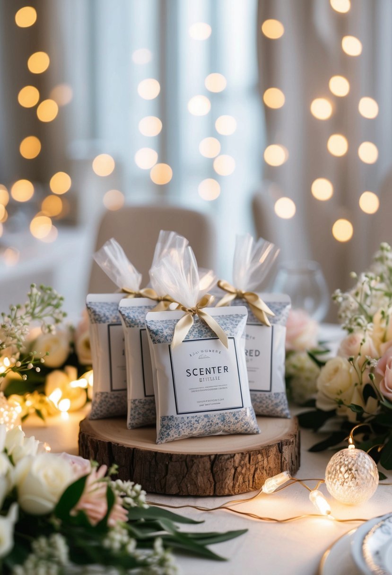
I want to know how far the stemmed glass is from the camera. Around 144.2 centimeters
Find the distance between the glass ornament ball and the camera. Around 99.6 centimeters
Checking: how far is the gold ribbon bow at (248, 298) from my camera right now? Around 117.0 centimeters
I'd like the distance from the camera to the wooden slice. Around 104.3 centimeters
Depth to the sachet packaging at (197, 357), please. Around 107.7 centimeters
